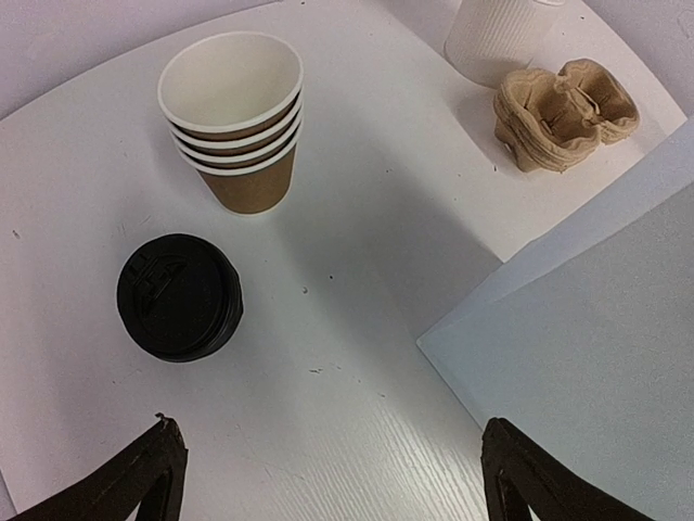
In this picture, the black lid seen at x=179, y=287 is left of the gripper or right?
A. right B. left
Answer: B
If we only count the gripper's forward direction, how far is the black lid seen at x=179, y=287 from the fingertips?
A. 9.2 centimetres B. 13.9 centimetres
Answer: B
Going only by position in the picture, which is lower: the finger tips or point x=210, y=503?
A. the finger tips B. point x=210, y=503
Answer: B
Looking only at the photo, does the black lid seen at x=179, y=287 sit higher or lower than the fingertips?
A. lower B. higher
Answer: B
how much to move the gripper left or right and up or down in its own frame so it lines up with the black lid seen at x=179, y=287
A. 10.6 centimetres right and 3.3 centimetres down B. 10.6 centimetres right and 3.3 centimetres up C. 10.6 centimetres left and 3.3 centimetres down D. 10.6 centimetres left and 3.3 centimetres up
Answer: C
